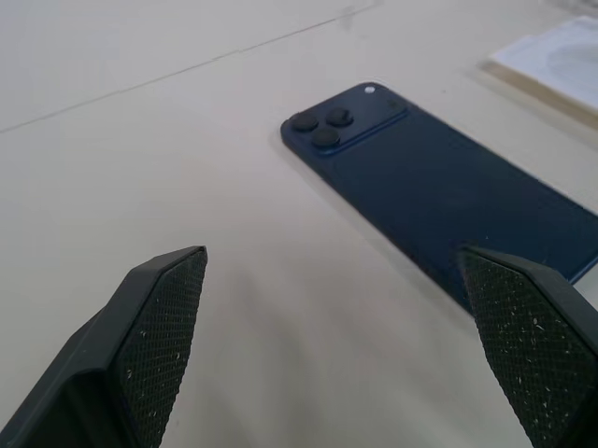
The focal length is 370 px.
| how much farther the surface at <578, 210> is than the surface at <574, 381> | 4.0 inches |
